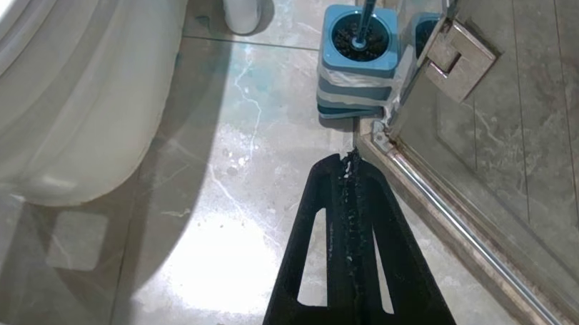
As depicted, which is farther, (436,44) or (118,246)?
(118,246)

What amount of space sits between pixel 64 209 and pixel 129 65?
309mm

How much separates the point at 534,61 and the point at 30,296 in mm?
697

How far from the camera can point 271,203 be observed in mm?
719

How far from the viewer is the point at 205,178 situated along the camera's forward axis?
728 millimetres

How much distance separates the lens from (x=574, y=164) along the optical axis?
0.46 metres

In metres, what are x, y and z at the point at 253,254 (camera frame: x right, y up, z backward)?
(-0.055, -0.141, -0.686)

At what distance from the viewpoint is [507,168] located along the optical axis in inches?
21.48

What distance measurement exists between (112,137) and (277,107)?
0.32 metres

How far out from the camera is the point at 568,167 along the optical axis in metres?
0.47

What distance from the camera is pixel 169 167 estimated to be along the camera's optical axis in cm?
73.1

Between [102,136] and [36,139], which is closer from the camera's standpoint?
[36,139]

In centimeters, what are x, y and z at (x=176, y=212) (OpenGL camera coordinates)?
(-17.5, -7.8, -70.3)

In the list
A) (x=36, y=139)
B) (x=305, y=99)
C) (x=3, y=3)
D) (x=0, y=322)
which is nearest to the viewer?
(x=3, y=3)

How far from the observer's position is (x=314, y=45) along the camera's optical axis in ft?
2.73

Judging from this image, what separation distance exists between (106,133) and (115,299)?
0.28 m

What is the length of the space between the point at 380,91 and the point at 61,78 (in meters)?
0.43

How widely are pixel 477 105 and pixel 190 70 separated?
49.0 centimetres

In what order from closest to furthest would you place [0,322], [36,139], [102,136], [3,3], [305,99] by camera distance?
1. [3,3]
2. [36,139]
3. [102,136]
4. [0,322]
5. [305,99]

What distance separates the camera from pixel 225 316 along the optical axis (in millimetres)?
648

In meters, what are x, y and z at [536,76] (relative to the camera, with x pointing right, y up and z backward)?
(0.227, 0.079, -0.418)

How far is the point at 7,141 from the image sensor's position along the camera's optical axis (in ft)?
1.19
